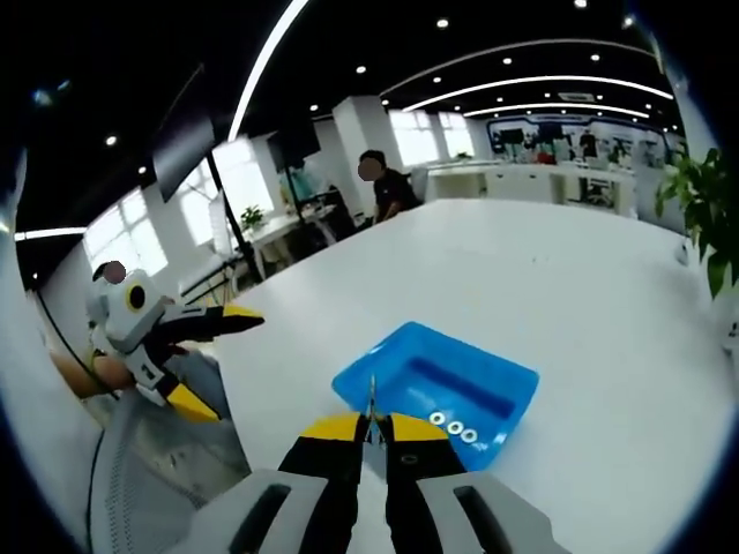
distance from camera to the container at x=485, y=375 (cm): 21.8
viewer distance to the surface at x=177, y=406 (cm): 13.1
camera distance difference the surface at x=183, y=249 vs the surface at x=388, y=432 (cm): 292.6
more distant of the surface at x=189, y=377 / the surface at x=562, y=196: surface at x=562, y=196
